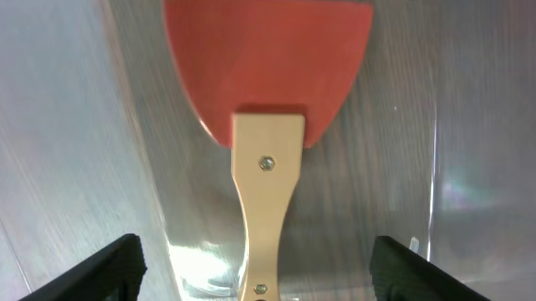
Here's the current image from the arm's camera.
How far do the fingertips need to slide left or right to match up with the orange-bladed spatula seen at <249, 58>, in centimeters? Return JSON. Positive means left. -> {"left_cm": 0.2}
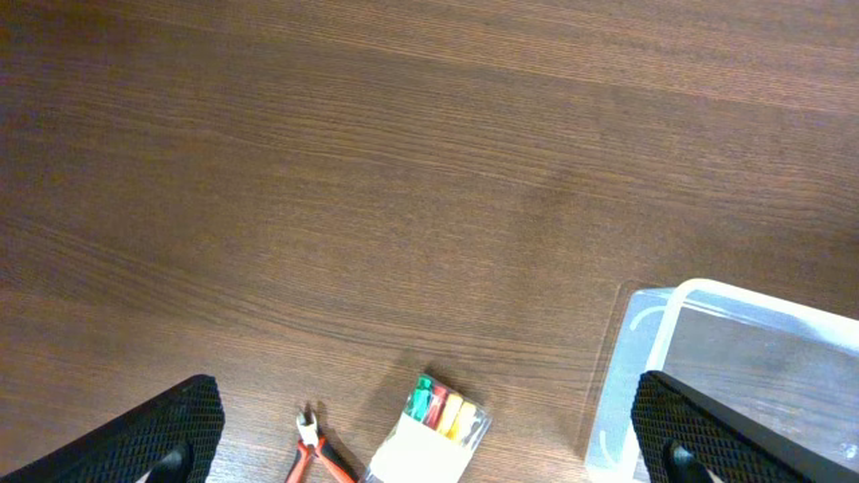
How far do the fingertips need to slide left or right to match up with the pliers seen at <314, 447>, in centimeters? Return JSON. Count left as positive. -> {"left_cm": 9.9}
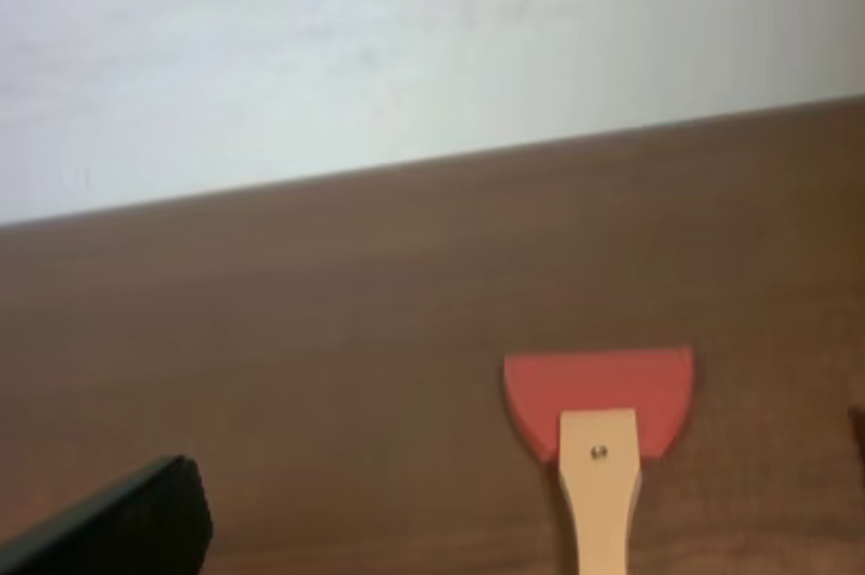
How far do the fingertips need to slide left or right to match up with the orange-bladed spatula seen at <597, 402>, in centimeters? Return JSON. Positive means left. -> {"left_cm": -3.0}
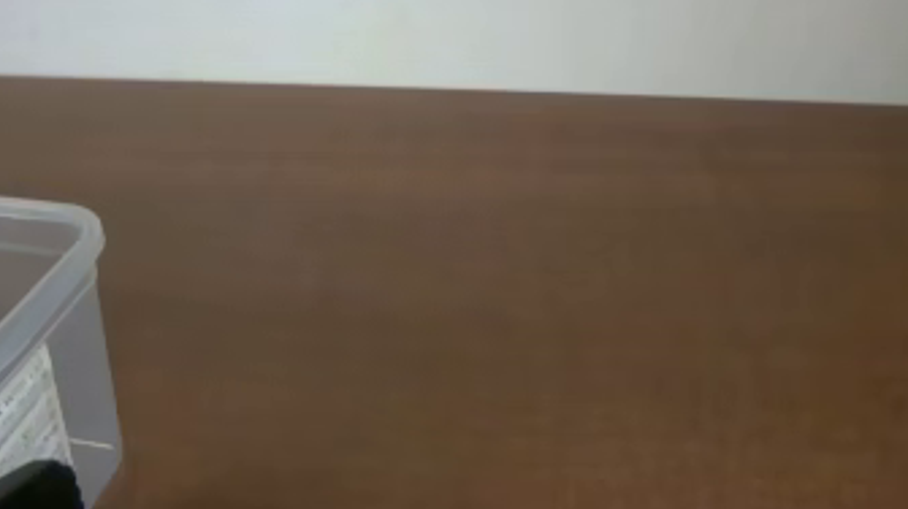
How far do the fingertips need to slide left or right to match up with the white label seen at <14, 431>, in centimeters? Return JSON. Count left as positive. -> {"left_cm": 13.5}
